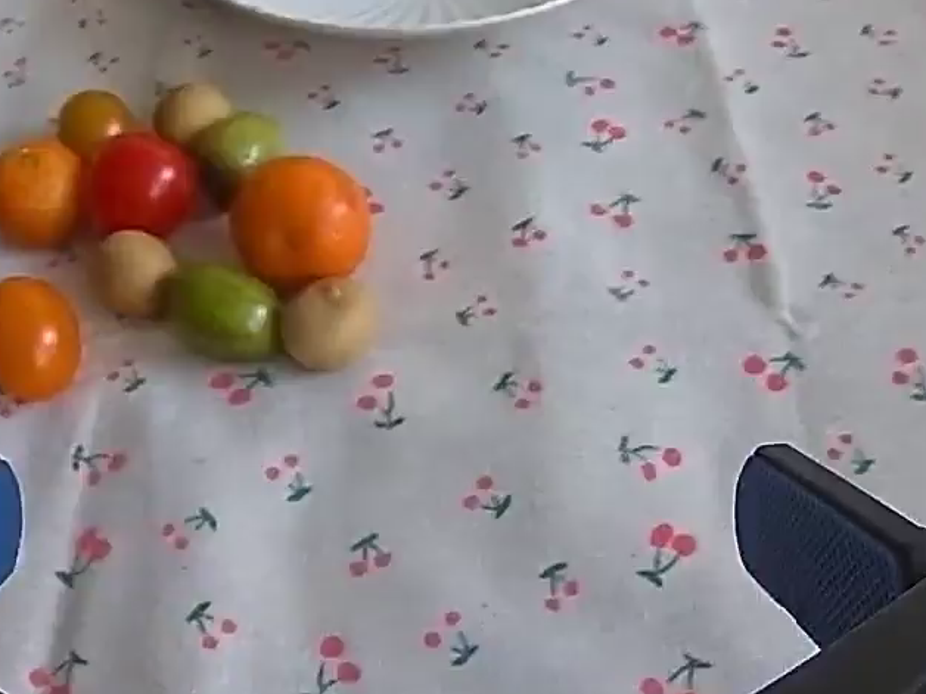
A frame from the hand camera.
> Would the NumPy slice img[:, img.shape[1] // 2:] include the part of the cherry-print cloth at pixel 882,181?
yes
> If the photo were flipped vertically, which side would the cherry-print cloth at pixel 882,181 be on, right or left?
right
